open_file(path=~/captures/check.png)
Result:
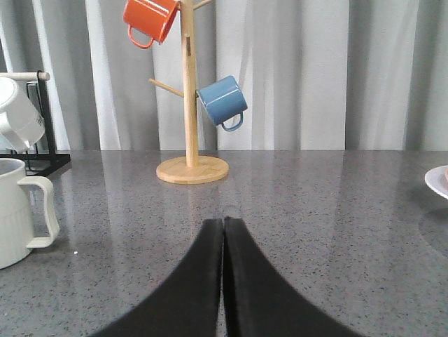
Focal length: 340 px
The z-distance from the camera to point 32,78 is 58.7 centimetres.
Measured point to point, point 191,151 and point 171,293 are 54.1 centimetres apart.
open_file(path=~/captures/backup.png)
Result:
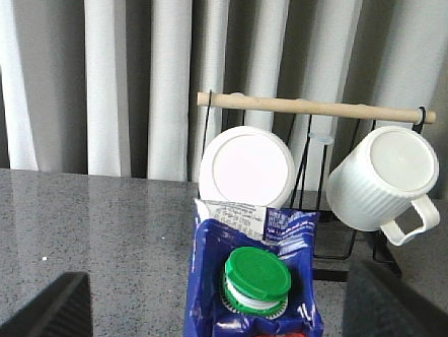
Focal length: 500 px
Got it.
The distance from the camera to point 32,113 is 65.3 centimetres.
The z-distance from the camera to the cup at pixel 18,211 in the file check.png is 34.6 centimetres.
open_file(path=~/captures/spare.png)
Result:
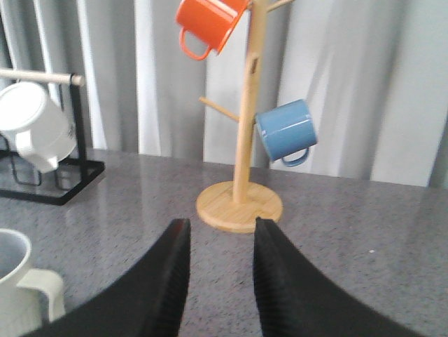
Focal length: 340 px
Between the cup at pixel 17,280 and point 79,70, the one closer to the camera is the cup at pixel 17,280.
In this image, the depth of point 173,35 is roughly 63.2 centimetres.
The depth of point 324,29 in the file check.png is 66.8 centimetres.
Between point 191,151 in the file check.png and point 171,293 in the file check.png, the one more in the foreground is point 171,293 in the file check.png.
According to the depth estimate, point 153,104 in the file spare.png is 65.4 centimetres from the camera.
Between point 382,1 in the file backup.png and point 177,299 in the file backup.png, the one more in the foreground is point 177,299 in the file backup.png.
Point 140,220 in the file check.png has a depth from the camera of 44.3 centimetres.
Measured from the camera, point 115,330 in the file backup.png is 44.1 centimetres away.
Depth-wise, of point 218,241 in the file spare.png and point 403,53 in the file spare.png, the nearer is point 218,241 in the file spare.png.
